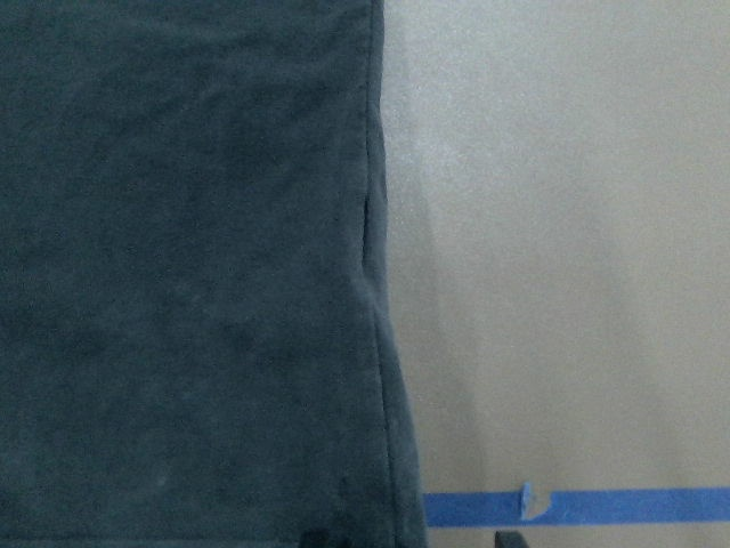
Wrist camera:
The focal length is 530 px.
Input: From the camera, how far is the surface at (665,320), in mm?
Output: 180 mm
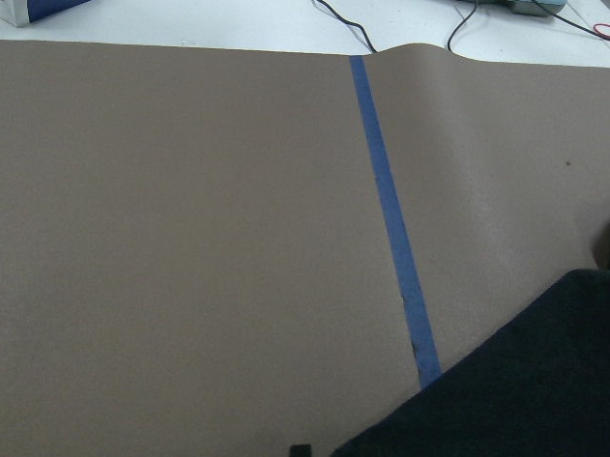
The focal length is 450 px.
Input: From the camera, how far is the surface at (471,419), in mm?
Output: 174 mm
